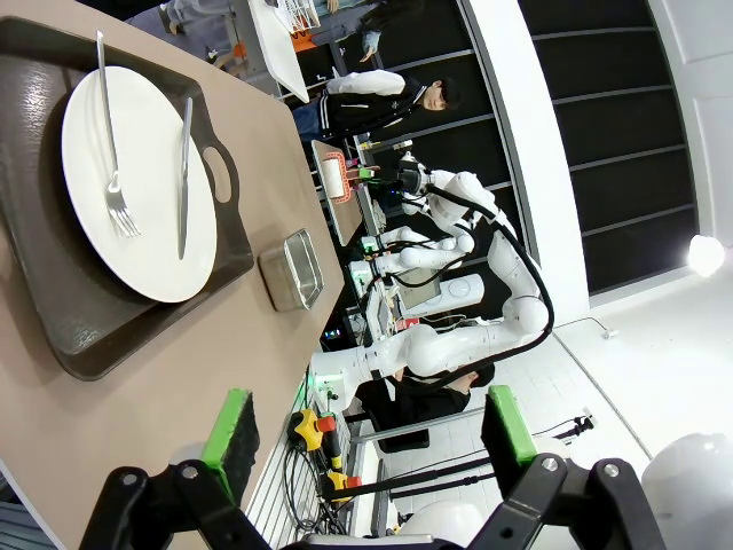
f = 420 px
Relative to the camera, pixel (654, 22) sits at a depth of 3.52 m.
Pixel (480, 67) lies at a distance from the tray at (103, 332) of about 4.82 m.
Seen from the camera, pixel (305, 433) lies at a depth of 0.93 m.
